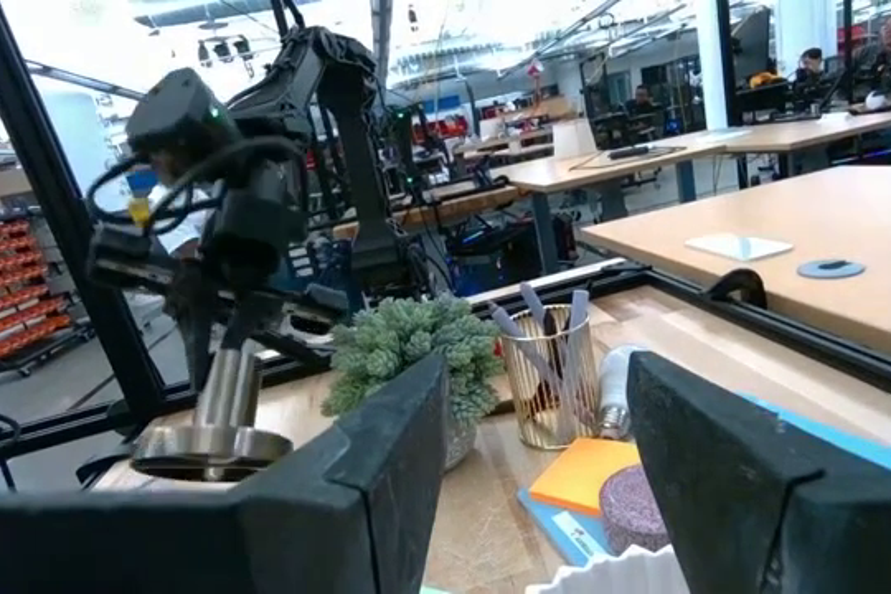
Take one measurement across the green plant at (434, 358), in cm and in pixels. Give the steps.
Actual span ≈ 13.7 cm
Opposite edges: (336, 351), (500, 363)
Span in pixels = √((500 − 336)² + (363 − 351)²) = 164 px
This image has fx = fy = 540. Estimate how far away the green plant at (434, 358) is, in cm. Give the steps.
Depth = focal length × actual span ÷ span in pixels = 540 × 13.7 ÷ 164 = 45.1 cm
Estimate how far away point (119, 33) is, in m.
3.96
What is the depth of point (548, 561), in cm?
33.7
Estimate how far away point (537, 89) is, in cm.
462.6
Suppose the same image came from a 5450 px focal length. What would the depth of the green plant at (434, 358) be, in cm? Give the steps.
Depth = focal length × actual span ÷ span in pixels = 5450 × 13.7 ÷ 164 = 455.3 cm
